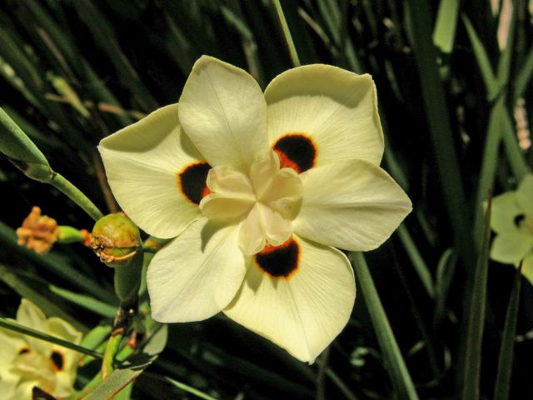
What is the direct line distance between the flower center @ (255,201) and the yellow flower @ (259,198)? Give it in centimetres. 0.1 centimetres
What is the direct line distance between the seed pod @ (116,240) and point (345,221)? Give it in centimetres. 4.1 centimetres
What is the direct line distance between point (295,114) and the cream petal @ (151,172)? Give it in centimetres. 2.9 centimetres
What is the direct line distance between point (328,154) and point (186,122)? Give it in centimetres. 2.7 centimetres
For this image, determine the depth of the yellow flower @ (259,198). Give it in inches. 6.7 inches
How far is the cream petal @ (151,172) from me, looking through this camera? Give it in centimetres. 16.5 centimetres
